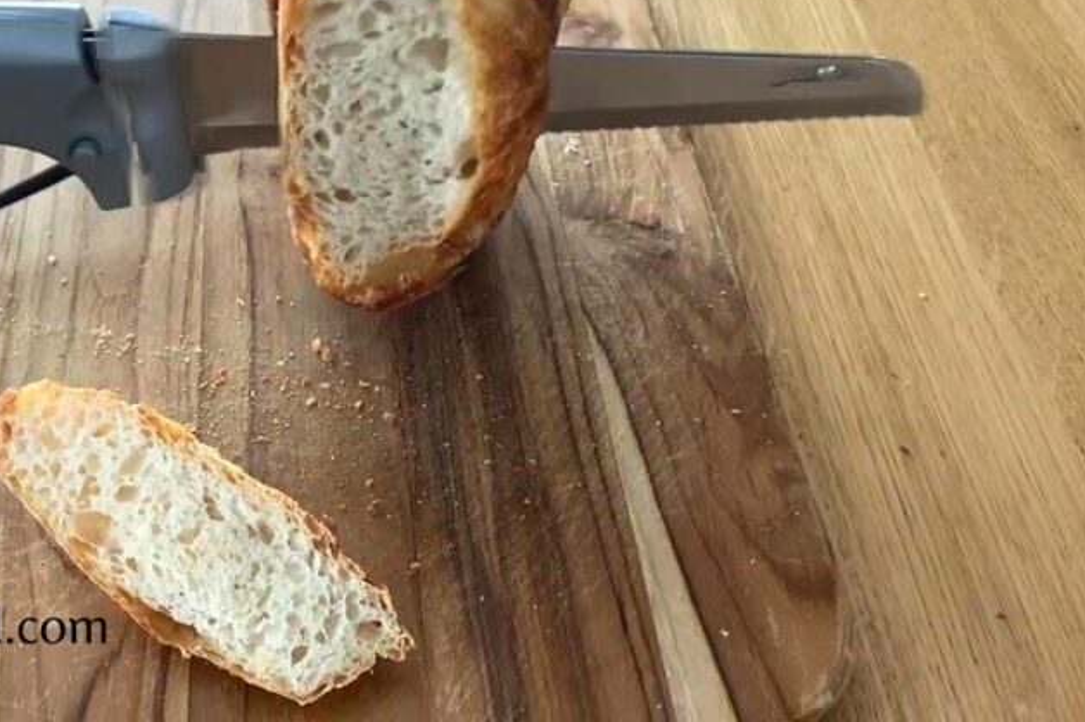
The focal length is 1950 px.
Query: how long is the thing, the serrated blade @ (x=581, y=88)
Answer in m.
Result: 0.208
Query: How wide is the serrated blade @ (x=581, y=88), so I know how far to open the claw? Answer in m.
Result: 0.021
